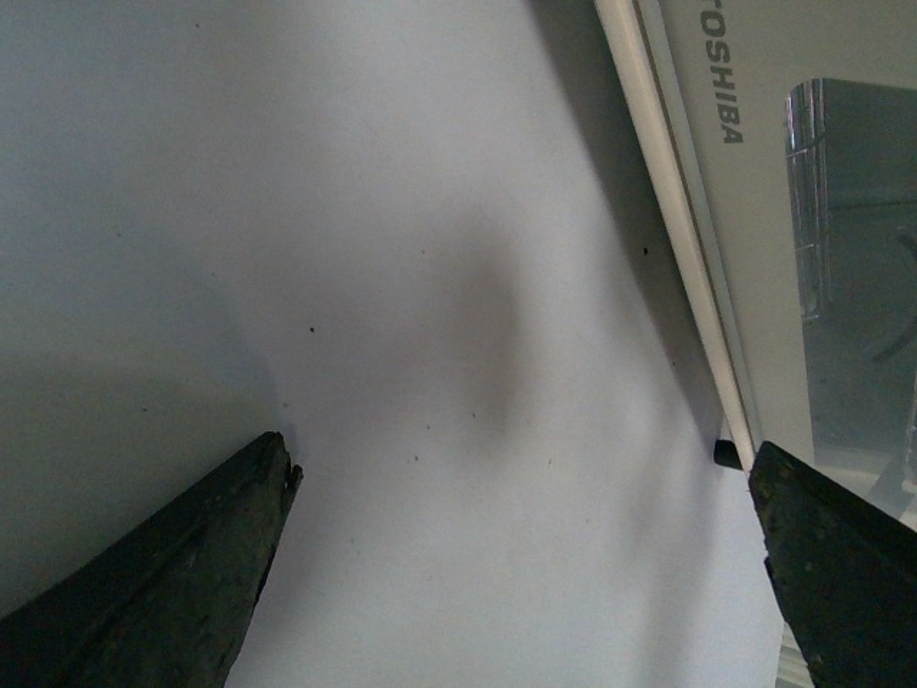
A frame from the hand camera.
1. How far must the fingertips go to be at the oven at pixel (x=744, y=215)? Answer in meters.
Around 0.122m
